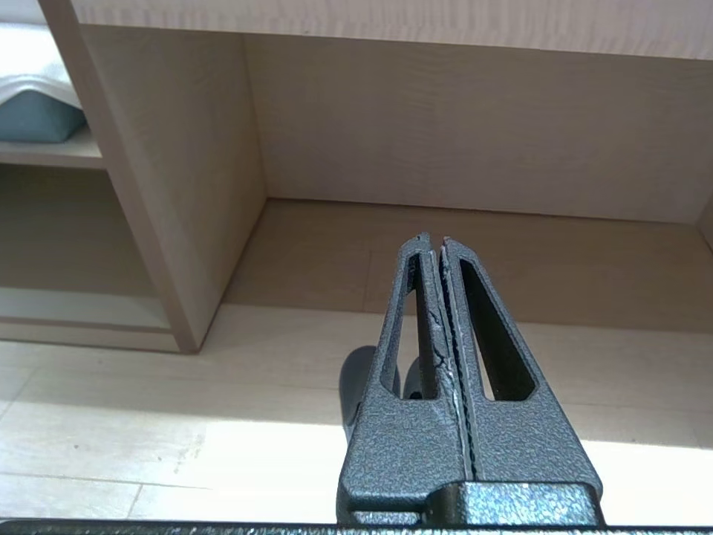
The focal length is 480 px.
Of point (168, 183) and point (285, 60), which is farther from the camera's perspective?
point (285, 60)

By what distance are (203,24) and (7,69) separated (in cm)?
29.9

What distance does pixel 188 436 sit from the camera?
834 millimetres

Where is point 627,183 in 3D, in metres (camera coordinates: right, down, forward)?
(0.676, -0.210, 1.138)

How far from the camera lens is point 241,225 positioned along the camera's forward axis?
1.135 meters

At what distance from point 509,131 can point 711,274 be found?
1.926 ft

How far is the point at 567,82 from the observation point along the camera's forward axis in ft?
3.311

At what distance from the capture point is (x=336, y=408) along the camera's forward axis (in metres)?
0.860

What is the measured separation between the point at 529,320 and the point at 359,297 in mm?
363

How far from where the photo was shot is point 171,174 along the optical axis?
31.42 inches

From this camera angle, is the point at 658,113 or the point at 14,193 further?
the point at 14,193

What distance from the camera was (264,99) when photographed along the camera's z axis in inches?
45.02

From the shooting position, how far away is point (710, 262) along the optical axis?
108.7cm

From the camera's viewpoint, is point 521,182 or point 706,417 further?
point 521,182

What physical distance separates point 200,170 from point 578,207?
908mm

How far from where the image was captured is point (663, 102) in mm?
1004

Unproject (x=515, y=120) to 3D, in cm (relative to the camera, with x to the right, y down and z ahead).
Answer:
(36.9, -34.0, 108.1)

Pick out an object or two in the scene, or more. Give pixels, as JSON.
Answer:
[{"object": "slippers", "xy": [356, 379]}]
